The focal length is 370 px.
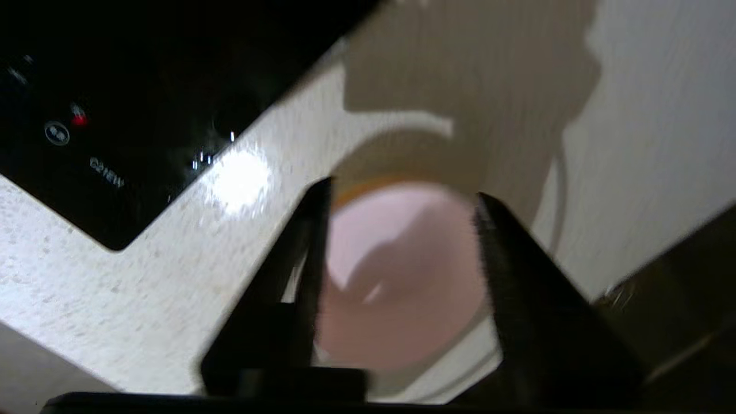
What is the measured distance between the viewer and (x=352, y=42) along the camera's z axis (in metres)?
0.22

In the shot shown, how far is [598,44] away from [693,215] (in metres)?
0.18

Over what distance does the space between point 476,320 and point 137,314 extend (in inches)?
10.59

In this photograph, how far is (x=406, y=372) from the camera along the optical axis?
1.102 feet

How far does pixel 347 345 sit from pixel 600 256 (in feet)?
0.75

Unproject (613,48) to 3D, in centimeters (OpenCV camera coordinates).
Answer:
(17.0, -11.4, 25.8)

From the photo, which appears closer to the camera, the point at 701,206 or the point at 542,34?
the point at 542,34

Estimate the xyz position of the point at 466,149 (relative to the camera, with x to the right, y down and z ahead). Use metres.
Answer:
(0.068, -0.044, 0.265)

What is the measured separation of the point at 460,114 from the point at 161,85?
186 millimetres

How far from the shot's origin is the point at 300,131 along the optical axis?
240 mm

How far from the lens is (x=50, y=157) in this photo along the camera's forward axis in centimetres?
21.8

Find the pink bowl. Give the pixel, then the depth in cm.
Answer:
(403, 275), 28.6 cm

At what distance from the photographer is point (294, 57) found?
0.727 feet

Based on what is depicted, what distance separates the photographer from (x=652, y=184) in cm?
30.4

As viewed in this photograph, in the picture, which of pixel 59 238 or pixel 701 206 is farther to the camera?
pixel 701 206

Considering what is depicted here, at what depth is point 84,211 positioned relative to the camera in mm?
234

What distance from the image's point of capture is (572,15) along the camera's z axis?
24.6cm

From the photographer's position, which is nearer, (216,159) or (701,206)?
(216,159)
